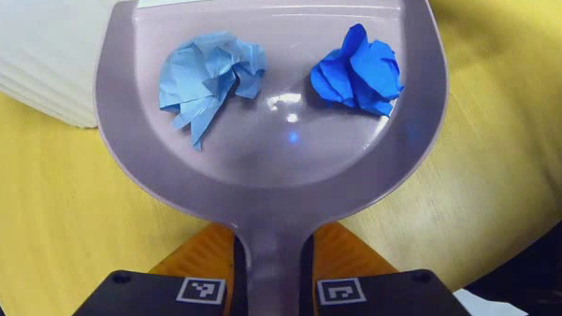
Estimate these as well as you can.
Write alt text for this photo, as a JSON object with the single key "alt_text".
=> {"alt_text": "Gripper holding a dustpan with one light blue and one darker blue crumpled piece in it"}
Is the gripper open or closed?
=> Closed around a handle
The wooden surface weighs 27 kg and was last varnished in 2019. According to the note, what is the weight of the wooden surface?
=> 27 kg
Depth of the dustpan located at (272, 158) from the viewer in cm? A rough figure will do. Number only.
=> 15
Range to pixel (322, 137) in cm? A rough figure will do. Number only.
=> 15
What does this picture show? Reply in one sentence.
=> A gripper with orange and black fingers holds a greyish-purple dustpan containing two crumpled blue pieces over a yellowish wooden surface.
